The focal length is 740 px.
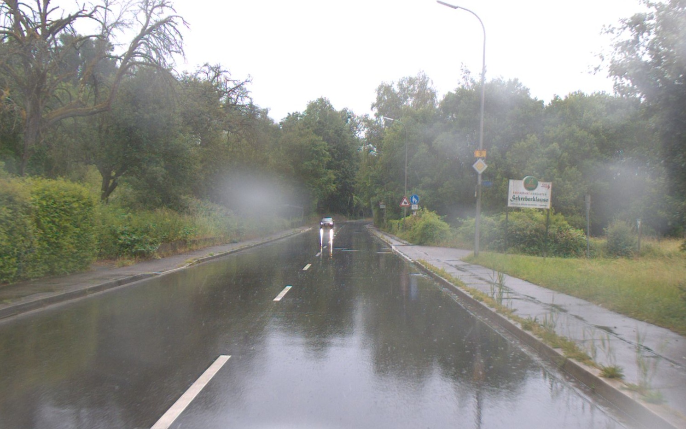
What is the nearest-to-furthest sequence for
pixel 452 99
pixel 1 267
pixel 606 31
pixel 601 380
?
pixel 601 380, pixel 606 31, pixel 1 267, pixel 452 99

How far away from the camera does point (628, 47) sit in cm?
981

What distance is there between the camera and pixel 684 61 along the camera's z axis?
8437mm

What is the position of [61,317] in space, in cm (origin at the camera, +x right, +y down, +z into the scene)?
(-667, 233, 1785)

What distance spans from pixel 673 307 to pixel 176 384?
286 inches

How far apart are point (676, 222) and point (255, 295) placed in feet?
154

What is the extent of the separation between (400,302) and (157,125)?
27432 millimetres

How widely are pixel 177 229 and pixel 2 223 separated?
14.0 metres

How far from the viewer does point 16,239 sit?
1562 centimetres

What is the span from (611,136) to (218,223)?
42532mm

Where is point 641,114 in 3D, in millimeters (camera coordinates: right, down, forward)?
(4476, -1424, 11009)

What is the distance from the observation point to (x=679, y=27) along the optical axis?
9.12 meters

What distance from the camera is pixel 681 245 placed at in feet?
38.5

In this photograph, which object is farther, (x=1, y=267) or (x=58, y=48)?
(x=58, y=48)

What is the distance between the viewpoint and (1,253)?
15.1 m

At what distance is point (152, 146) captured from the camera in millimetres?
33431

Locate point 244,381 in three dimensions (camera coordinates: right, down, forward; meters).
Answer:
(-0.92, 1.49, 6.97)

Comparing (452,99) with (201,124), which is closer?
(201,124)

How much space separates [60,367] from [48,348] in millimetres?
795

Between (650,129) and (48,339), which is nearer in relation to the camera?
(650,129)

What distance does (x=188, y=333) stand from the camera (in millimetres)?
33785

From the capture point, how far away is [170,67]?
28.0 metres

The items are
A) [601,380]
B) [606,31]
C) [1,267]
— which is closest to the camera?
[601,380]
